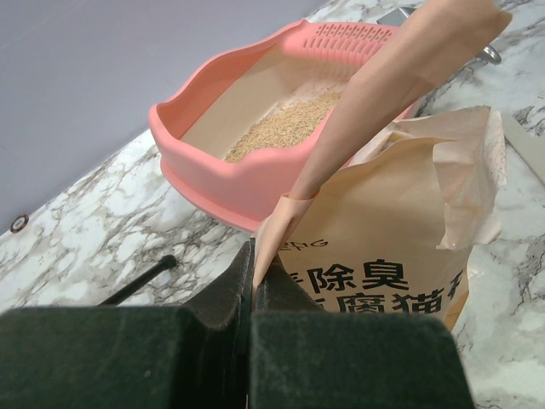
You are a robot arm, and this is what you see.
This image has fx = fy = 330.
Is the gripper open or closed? Closed on the paper bag
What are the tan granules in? The tan granules are in the pink container.
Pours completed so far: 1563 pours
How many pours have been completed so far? 1563 pours have been completed so far.
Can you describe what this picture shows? A dark gripper holds the edge of a brown paper bag with Chinese writing on it, with a pink container of tan granules behind it on a marbled surface.
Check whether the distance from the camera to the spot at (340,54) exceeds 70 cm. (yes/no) No
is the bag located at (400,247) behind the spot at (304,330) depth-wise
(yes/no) Yes
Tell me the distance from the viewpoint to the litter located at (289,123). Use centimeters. Roughly 53 cm
